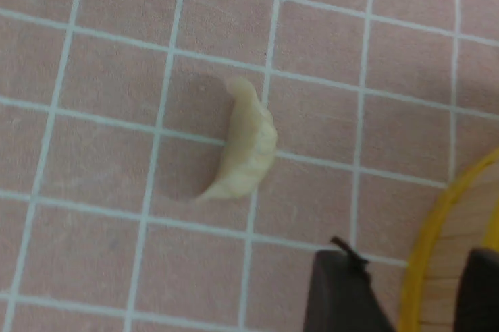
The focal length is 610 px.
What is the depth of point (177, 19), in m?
0.297
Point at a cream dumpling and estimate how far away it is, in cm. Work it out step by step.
Location: (246, 146)
Edge pixels: (232, 197), (256, 93)
Apparent size = √((256 − 232)² + (197 − 93)²) = 107 px
Physical size ≈ 5.2 cm
Distance from the camera = focal length × physical size ÷ apparent size = 610 × 5.2 ÷ 107 = 29.6 cm
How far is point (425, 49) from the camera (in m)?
0.315
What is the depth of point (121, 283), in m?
0.263
